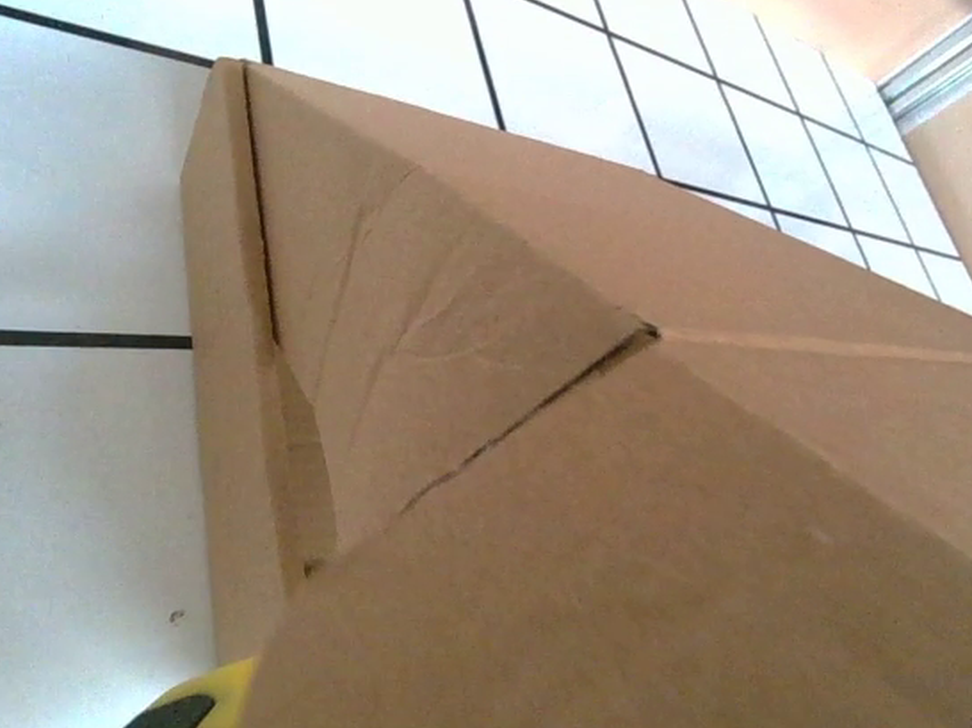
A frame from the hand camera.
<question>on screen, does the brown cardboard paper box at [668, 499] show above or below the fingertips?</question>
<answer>above</answer>
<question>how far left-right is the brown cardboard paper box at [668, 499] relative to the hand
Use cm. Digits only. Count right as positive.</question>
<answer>1.0</answer>
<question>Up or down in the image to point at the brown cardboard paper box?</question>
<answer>up</answer>
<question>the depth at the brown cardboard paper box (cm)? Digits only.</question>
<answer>5.6</answer>
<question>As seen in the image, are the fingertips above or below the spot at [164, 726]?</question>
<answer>above</answer>
